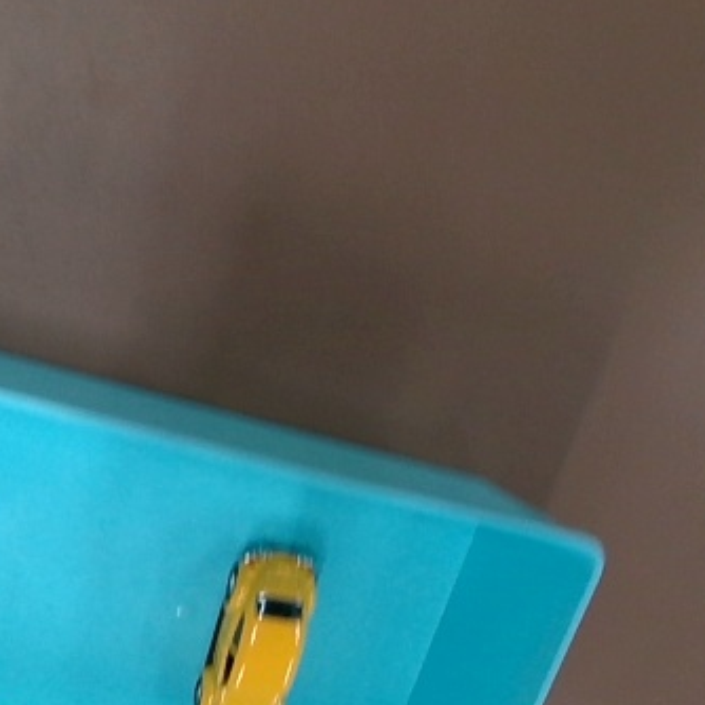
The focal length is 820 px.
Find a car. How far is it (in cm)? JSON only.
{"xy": [267, 608], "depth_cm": 42.0}
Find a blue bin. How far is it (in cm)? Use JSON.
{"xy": [36, 528], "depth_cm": 40.7}
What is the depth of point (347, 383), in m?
0.425
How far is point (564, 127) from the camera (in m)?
0.412
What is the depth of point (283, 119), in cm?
38.1
